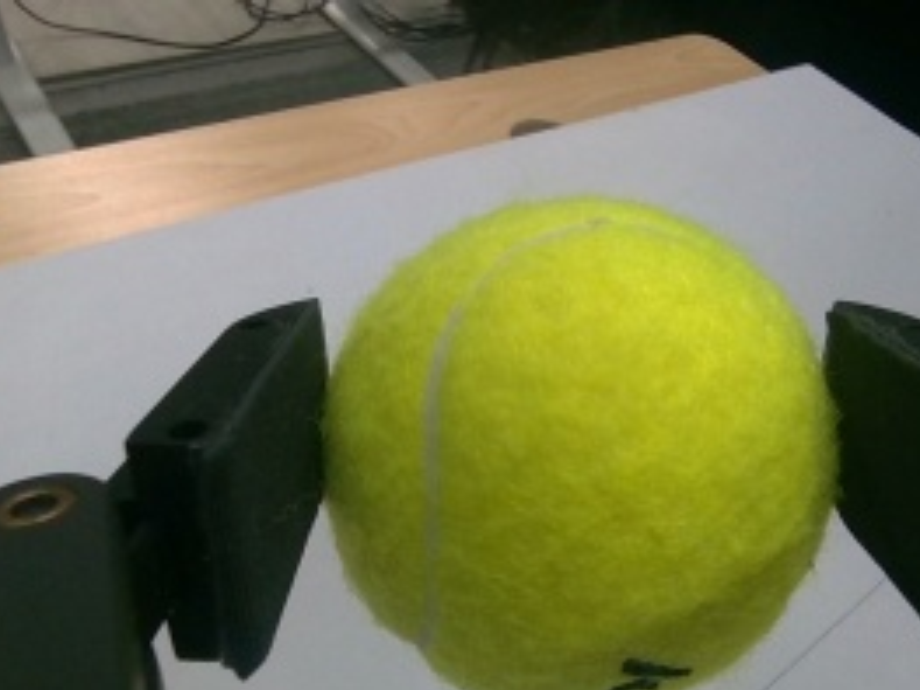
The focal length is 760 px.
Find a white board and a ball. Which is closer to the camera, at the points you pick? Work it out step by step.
White board: at (865, 211), depth ≈ 46.2 cm
Ball: at (578, 450), depth ≈ 8.0 cm
Compare the depths: 8.0 < 46.2
Answer: ball
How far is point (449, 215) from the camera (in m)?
0.377
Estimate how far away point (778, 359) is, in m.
0.090
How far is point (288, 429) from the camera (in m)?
0.092
